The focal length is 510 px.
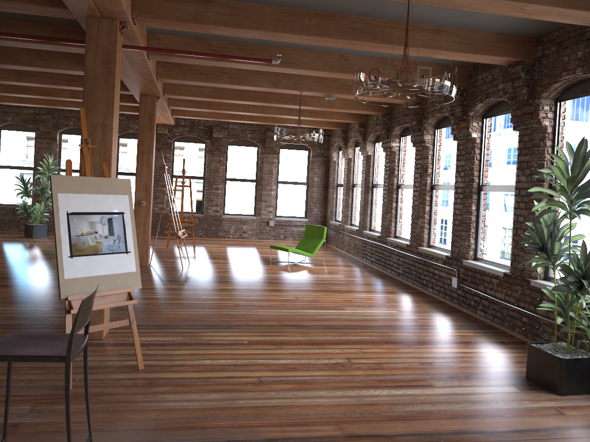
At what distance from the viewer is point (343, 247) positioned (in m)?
13.0

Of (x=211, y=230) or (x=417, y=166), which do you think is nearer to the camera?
(x=417, y=166)

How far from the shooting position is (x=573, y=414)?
3.78 metres

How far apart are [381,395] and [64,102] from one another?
34.1 feet

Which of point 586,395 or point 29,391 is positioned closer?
point 29,391

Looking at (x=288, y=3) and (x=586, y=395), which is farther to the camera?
(x=288, y=3)

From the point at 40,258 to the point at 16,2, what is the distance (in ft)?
19.9

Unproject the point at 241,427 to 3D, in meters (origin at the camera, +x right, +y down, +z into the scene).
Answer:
(-0.35, 1.49, 3.29)

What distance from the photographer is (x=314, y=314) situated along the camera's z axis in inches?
250

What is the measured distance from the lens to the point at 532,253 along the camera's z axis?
571 cm

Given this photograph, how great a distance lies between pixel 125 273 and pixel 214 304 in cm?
250

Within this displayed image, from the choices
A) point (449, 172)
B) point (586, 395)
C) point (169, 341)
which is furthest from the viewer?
point (449, 172)

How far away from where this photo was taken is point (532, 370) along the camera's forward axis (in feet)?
14.5

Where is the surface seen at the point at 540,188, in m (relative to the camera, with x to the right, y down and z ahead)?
(2.06, -0.08, 4.28)

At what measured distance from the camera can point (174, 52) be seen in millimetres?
5772

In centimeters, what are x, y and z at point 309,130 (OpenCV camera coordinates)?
(22, -104, 793)

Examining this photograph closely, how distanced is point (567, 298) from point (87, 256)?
161 inches

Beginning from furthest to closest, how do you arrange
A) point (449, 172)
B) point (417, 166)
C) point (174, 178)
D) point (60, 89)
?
point (174, 178) → point (60, 89) → point (417, 166) → point (449, 172)

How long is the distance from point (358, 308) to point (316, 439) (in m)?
3.69

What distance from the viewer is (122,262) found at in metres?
4.24

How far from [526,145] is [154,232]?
10507 mm

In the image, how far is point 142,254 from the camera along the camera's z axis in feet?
30.3

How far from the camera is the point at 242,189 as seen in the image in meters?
14.5
